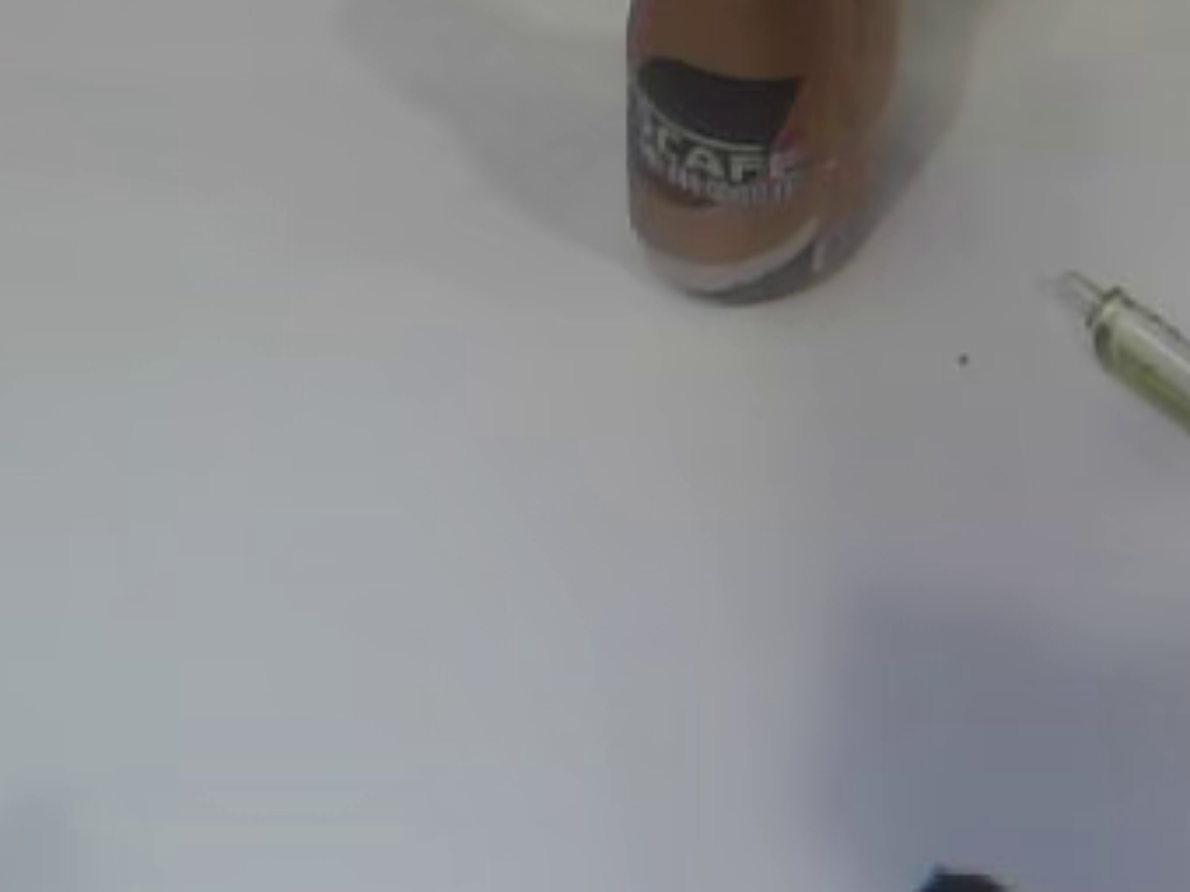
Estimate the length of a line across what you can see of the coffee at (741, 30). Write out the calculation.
Actual size ≈ 5.6 cm
Edges: (627, 28), (897, 35)
Apparent size = √((897 - 627)² + (35 - 28)²) = 270 px
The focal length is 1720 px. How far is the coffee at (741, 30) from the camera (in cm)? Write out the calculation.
Distance from the camera = focal length × actual size / apparent size = 1720 × 5.6 / 270 = 35.7 cm
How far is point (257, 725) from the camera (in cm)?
40.7
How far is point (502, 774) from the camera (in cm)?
39.4
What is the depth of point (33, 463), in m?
0.443
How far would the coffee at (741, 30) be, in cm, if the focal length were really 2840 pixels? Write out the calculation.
Distance from the camera = focal length × actual size / apparent size = 2840 × 5.6 / 270 = 58.9 cm
